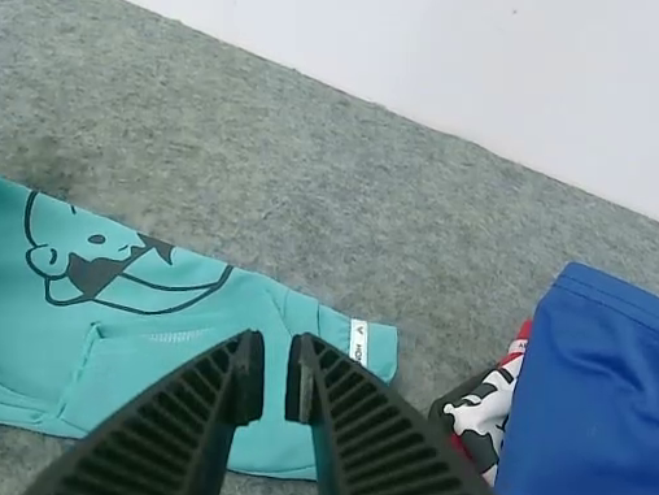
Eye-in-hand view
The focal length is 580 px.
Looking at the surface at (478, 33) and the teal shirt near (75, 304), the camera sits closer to the teal shirt near (75, 304).
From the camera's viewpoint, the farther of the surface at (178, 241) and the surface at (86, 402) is the surface at (178, 241).
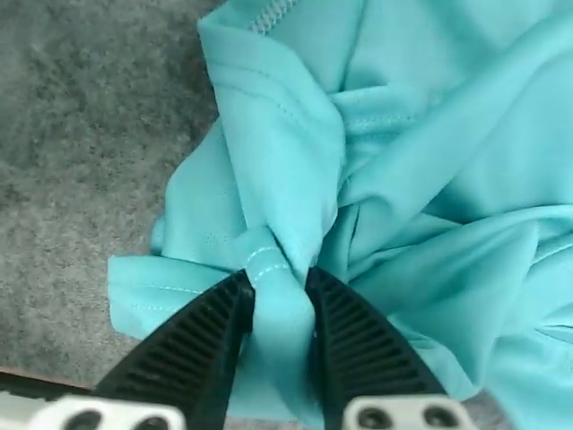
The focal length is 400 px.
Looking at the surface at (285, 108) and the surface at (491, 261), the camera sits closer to the surface at (285, 108).
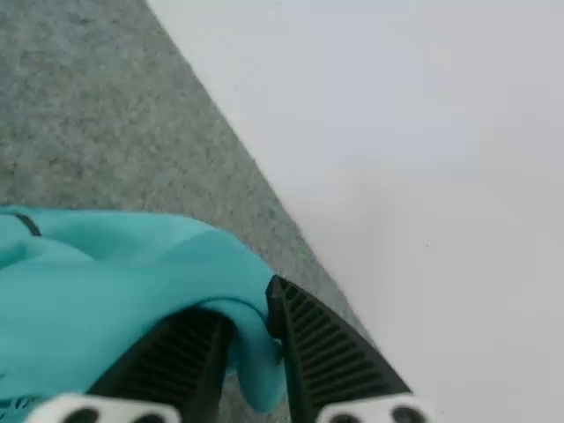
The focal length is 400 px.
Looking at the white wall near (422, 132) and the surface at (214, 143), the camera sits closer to the white wall near (422, 132).
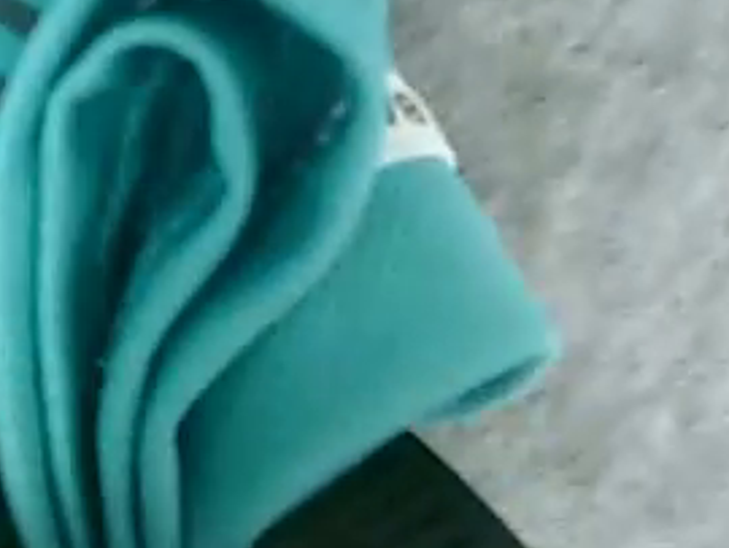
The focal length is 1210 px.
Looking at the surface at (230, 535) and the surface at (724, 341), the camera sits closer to the surface at (230, 535).
